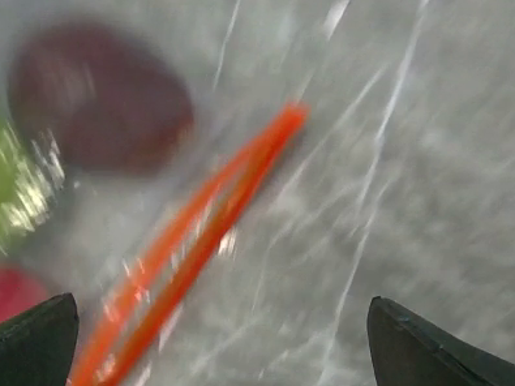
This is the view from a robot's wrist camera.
the dark maroon apple measured width (millimetres):
110
the dark maroon apple depth (millimetres):
293
